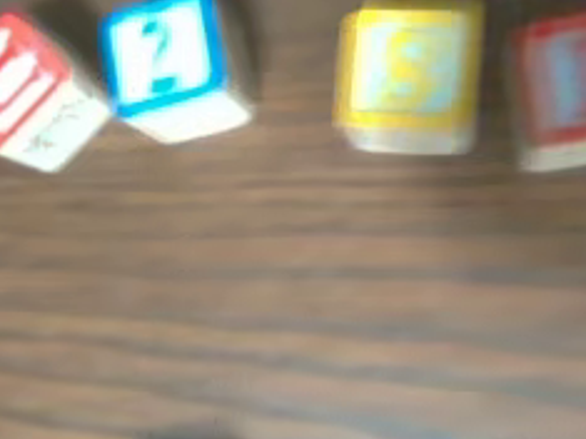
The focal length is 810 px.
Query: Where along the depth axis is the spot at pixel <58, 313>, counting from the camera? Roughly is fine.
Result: 25 cm
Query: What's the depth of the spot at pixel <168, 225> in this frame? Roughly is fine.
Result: 24 cm
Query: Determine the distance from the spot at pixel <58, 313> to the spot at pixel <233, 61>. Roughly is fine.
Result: 9 cm
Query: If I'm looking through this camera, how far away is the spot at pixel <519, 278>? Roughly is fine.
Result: 22 cm
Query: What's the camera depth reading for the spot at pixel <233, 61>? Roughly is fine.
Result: 23 cm
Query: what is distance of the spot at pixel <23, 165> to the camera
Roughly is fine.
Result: 26 cm
